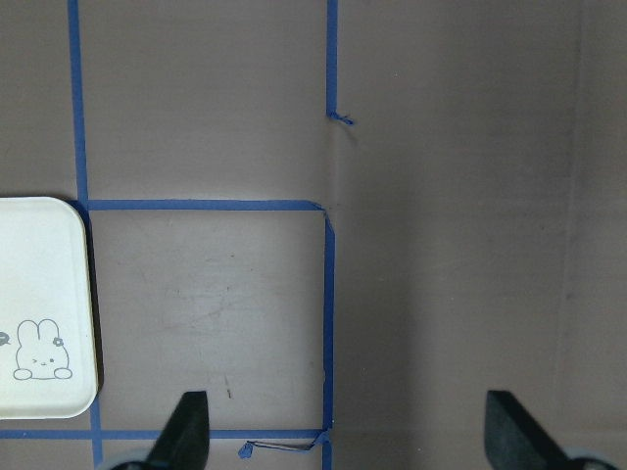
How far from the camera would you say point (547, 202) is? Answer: I'd estimate 17.7 inches.
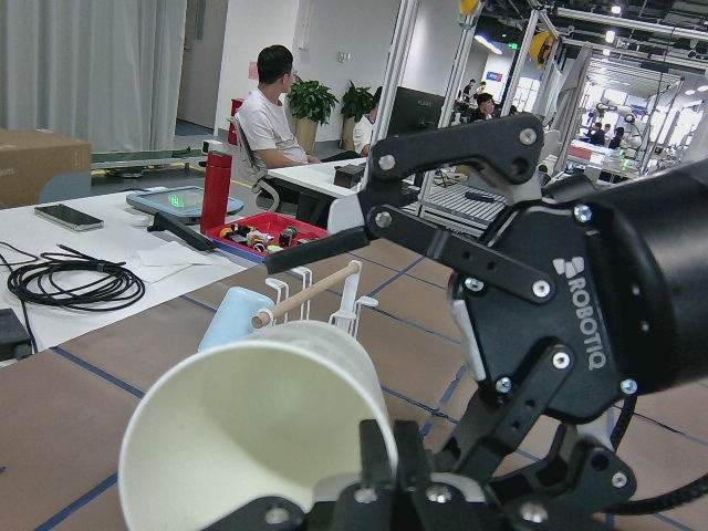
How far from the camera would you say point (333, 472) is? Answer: I'd estimate 7.9 inches.
